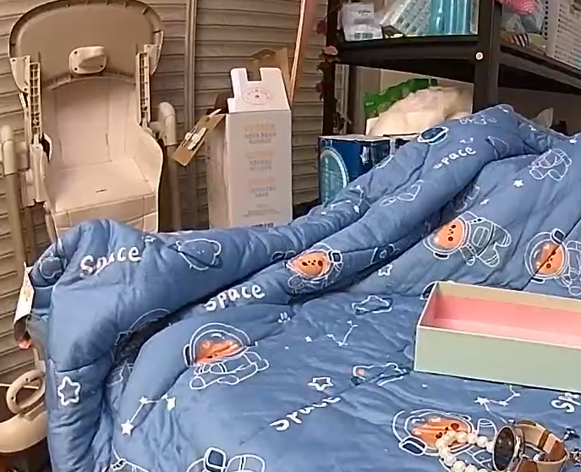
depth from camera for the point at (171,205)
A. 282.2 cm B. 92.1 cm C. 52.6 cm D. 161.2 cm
D

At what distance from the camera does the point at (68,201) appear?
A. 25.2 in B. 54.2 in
B

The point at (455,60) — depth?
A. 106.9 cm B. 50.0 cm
A

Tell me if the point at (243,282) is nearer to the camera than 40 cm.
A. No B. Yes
A

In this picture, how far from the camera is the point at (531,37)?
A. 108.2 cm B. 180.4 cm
A

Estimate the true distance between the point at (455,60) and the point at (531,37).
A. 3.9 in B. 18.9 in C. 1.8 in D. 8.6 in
D

